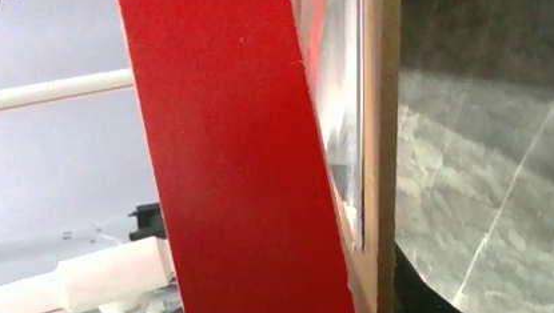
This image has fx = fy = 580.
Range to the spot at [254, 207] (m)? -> 0.068
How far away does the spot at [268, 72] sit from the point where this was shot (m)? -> 0.067
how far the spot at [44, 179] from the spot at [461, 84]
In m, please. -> 0.774
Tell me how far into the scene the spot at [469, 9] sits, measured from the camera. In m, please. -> 0.195
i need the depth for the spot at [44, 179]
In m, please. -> 0.873
